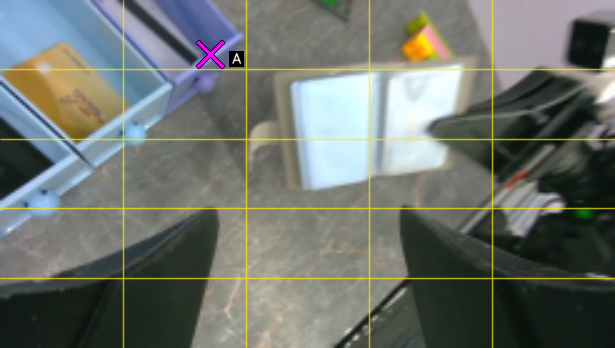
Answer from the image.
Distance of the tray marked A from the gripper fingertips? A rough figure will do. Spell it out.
Six inches
